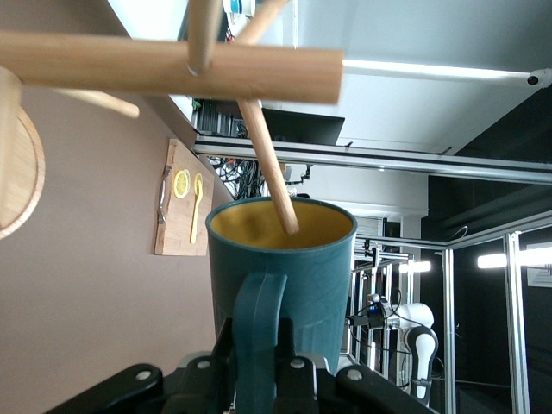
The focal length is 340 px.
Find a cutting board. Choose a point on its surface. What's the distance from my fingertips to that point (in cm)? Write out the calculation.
Where the fingertips would meet: at (257, 337), depth ≈ 16.4 cm
Cutting board: at (173, 241), depth ≈ 71.3 cm
Forward = object depth - fingertip depth = 71.3 - 16.4 = 54.9 cm
Right of the fingertips ≈ -21.4 cm
Down from the fingertips ≈ 0.4 cm
Total distance = sqrt(forward^2 + right^2 + down^2) = sqrt(54.9^2 + (-21.4)^2 + 0.4^2) = 58.9 cm
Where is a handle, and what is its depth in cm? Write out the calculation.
Location: (257, 305)
Edge pixels: (234, 341), (275, 345)
Size in pixels = sqrt((275 - 234)^2 + (345 - 341)^2) = 41 px
Real size ≈ 1.6 cm
Depth = focal length * real size / size in pixels = 340 * 1.6 / 41 = 13.3 cm
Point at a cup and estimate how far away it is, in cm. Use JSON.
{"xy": [271, 275], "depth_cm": 14.3}
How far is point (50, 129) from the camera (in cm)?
36.1
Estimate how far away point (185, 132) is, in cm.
74.3
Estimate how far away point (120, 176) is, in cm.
51.0
